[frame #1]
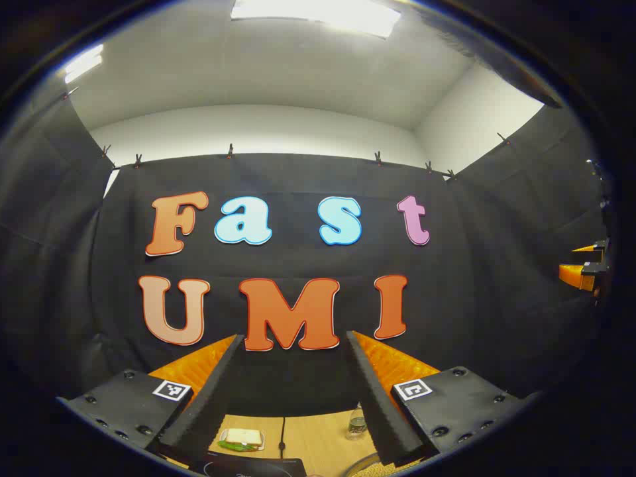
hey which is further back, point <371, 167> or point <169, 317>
Point <371, 167> sits farther back.
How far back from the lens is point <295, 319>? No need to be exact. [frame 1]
Approximately 63 centimeters.
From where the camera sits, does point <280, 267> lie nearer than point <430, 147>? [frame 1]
Yes.
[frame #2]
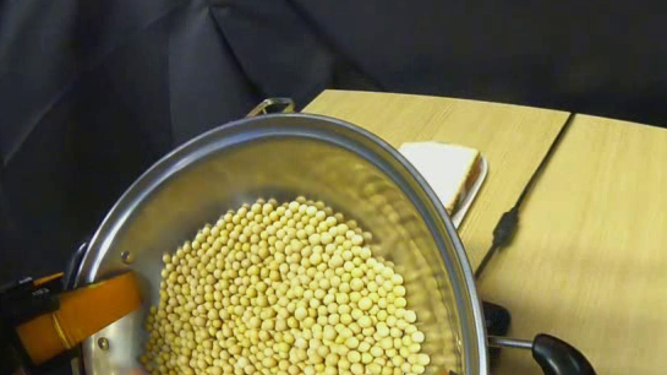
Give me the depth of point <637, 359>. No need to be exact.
That's 24 centimeters.
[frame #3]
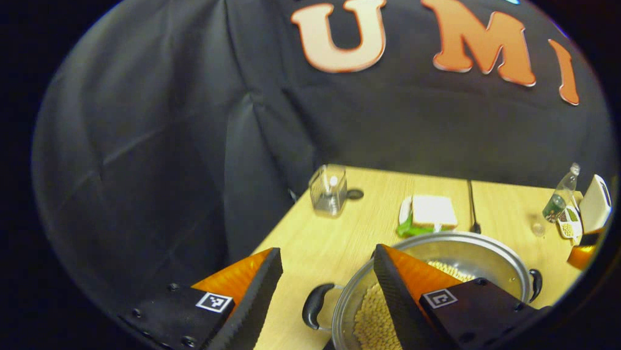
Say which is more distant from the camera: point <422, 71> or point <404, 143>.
I think point <404, 143>.
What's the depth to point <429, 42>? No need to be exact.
The camera is 33 centimeters from point <429, 42>.
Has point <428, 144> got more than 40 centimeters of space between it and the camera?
Yes.
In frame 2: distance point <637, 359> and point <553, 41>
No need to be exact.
They're about 54 centimeters apart.
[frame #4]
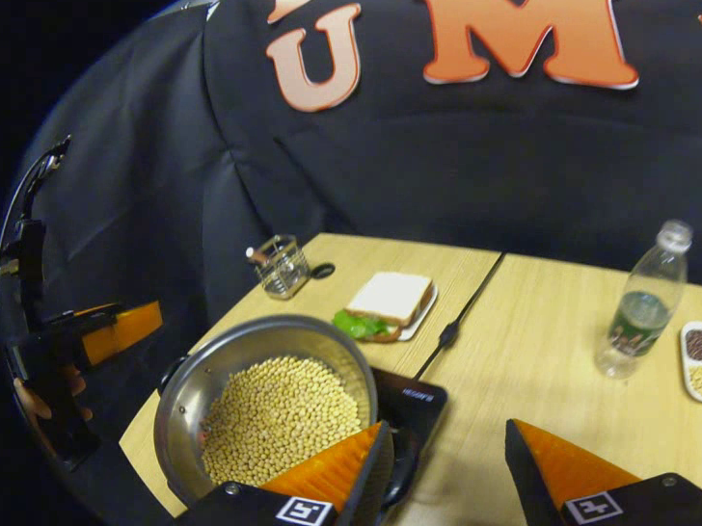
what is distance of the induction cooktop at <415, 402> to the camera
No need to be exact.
31 centimeters or so.
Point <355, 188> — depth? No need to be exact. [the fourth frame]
About 83 centimeters from the camera.
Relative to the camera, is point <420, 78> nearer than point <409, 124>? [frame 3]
Yes.
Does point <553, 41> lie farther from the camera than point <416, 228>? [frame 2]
Yes.
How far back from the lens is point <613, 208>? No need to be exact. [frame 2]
About 36 centimeters.
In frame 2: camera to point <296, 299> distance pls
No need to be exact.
Looks like 23 centimeters.
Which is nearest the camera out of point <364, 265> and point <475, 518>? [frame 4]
I'd say point <475, 518>.
